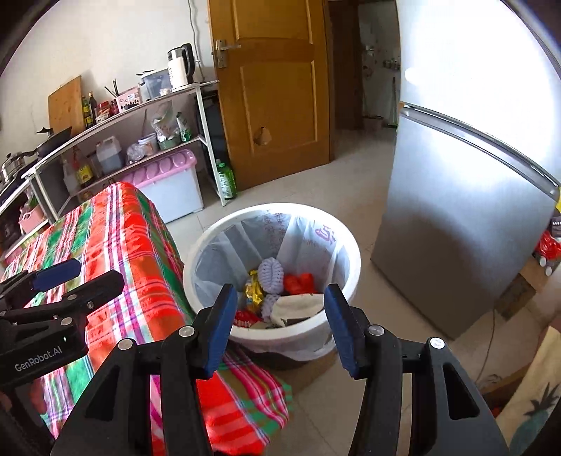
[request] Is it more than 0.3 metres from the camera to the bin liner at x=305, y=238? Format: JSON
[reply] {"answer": true}
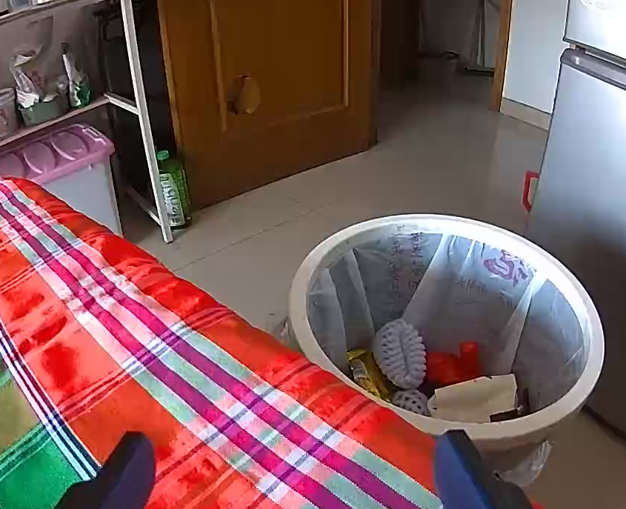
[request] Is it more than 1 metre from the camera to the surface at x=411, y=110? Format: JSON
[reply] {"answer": true}
